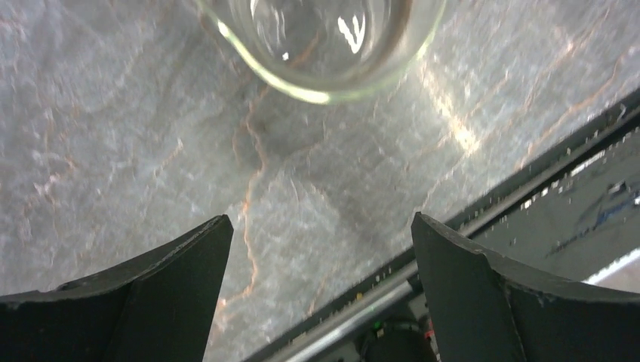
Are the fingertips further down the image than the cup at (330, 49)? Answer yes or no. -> yes
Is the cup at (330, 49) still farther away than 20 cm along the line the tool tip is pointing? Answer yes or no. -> no
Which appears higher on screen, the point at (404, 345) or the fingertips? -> the fingertips
